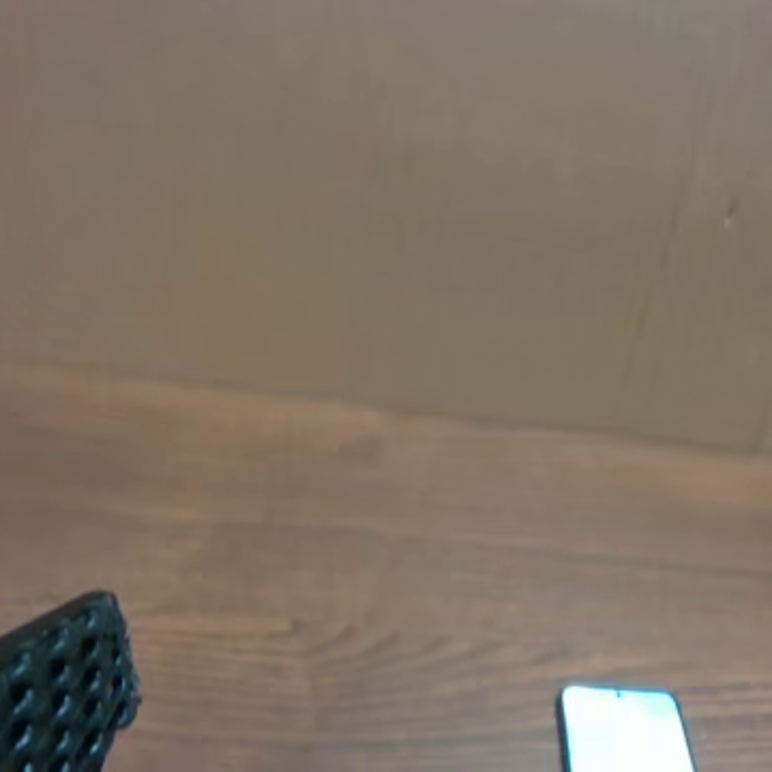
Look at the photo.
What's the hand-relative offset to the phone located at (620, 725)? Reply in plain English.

To get to the phone located at (620, 725): 8.5 cm to the right, 29.3 cm down and 21.3 cm forward.

